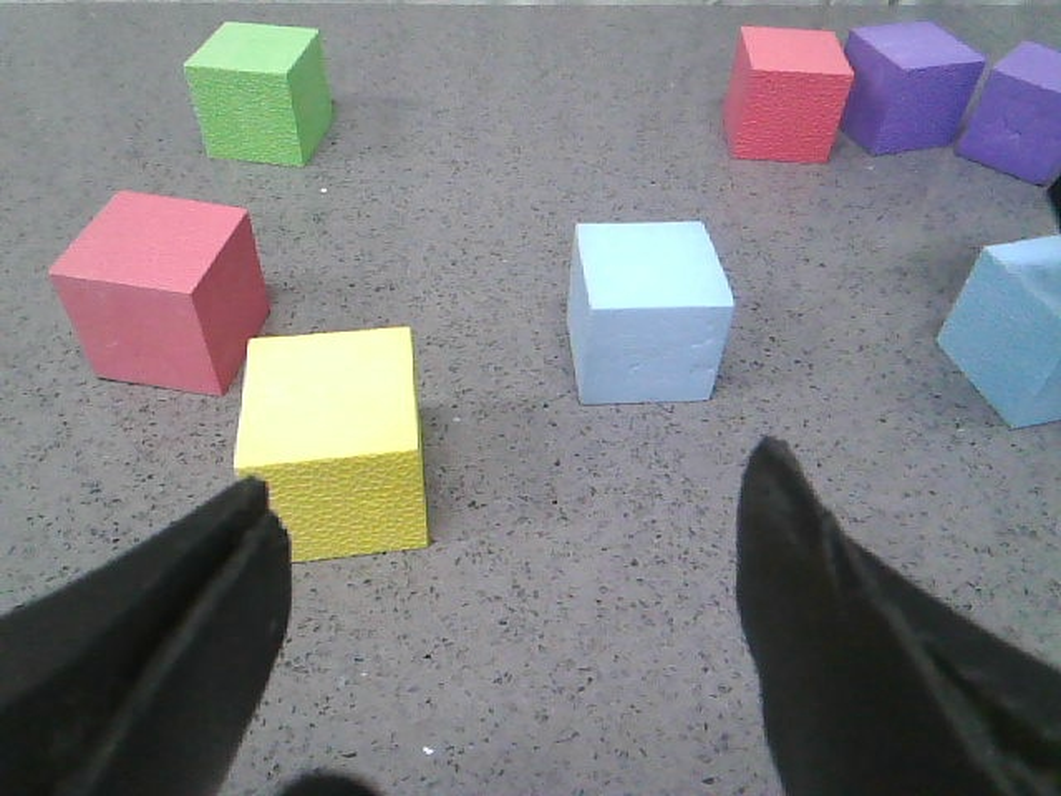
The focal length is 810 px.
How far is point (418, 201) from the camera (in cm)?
48.1
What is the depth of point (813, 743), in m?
0.090
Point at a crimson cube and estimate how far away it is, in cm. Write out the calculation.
Pixel: (789, 78)
Opposite edges: (729, 90), (846, 98)
Size in the image = sqrt((846 - 729)^2 + (98 - 90)^2) = 117 px
Physical size: about 7.3 cm
Depth = focal length * physical size / size in the image = 810 * 7.3 / 117 = 50.5 cm
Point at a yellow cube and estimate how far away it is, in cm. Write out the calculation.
Pixel: (329, 418)
Opposite edges: (318, 333), (335, 556)
Size in the image = sqrt((335 - 318)^2 + (556 - 333)^2) = 224 px
Physical size: about 8.4 cm
Depth = focal length * physical size / size in the image = 810 * 8.4 / 224 = 30.4 cm
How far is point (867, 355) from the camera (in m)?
0.398
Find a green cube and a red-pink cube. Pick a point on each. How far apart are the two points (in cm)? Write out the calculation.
Green cube: pixel (256, 75), depth: about 46.1 cm
Red-pink cube: pixel (159, 286), depth: about 32.5 cm
Gap across the image: about 13.1 cm
Depth gap = 46.1 - 32.5 = 13.6 cm
Distance = sqrt(gap across the image^2 + depth gap^2) = sqrt(13.1^2 + 13.6^2) = 18.9 cm
